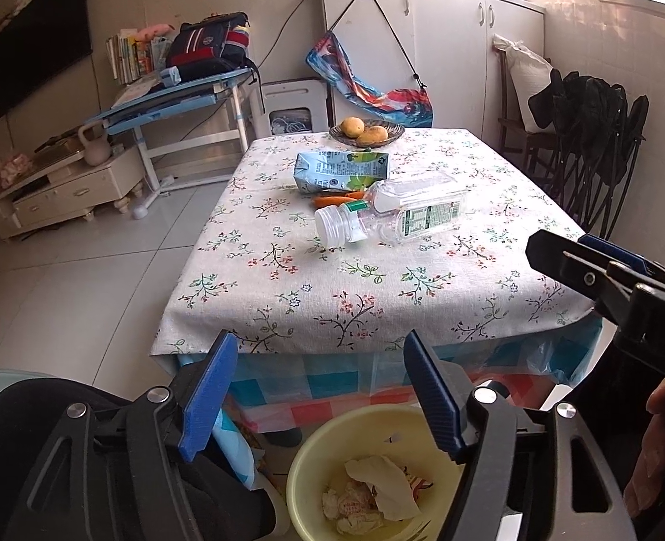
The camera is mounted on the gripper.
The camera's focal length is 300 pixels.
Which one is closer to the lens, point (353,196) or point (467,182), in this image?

point (353,196)

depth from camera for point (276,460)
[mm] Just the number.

509

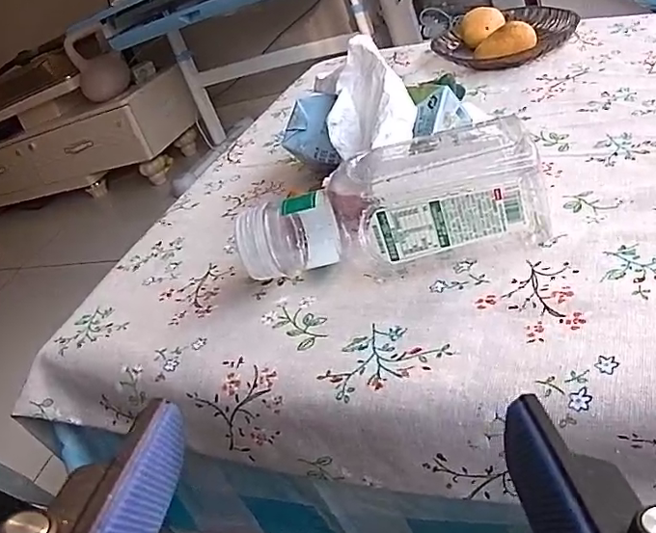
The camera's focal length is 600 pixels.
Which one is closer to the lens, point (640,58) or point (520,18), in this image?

point (640,58)

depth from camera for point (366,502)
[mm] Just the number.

293

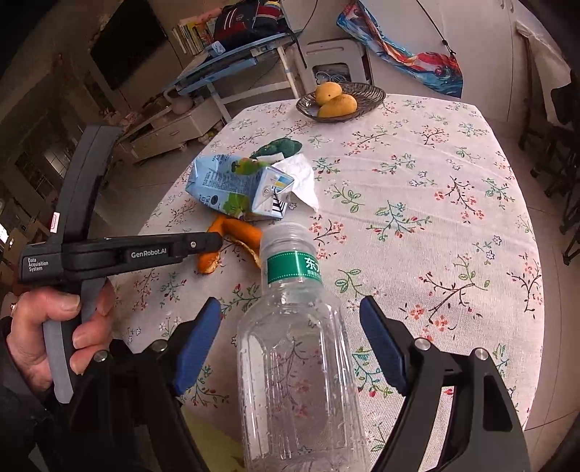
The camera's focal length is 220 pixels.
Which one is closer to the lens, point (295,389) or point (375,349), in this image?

point (375,349)

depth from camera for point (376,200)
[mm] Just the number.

194

